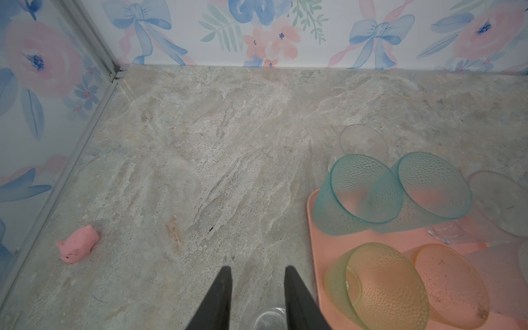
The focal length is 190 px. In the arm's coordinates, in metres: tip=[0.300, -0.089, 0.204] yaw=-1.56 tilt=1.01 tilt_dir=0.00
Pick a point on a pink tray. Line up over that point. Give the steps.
Pink tray: at (329, 246)
Spot straight below the gripper: (254, 285)
Gap right in the image ≈ 0.113 m
Gap up in the image ≈ 0.047 m
Image right, in the arm's axes = (cos(yaw), sin(yaw)) = (cos(-1.56), sin(-1.56)) = (0.011, -1.000)
Image up, in the arm's axes = (-sin(yaw), cos(yaw)) = (1.000, 0.011)
Move = gap right × image right + gap up × image up = 0.113 × (0.011, -1.000) + 0.047 × (1.000, 0.011) = (0.048, -0.112) m
Goal = tip + move = (0.300, -0.089) + (0.048, -0.112) = (0.348, -0.201) m
Length of the move = √(0.048² + (-0.112)²) = 0.122 m
Lined up already (within 0.02 m)? 0.122 ≥ 0.02, so no
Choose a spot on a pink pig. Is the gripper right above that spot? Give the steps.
Pink pig: at (76, 248)
Spot straight below the gripper: (254, 285)
Gap right in the image ≈ -0.249 m
Gap up in the image ≈ 0.043 m
Image right, in the arm's axes = (cos(yaw), sin(yaw)) = (cos(-1.56), sin(-1.56)) = (0.011, -1.000)
Image up, in the arm's axes = (-sin(yaw), cos(yaw)) = (1.000, 0.011)
Move = gap right × image right + gap up × image up = -0.249 × (0.011, -1.000) + 0.043 × (1.000, 0.011) = (0.040, 0.249) m
Goal = tip + move = (0.300, -0.089) + (0.040, 0.249) = (0.340, 0.160) m
Length of the move = √(0.040² + 0.249²) = 0.252 m
Lined up (within 0.02 m)? 0.252 ≥ 0.02, so no
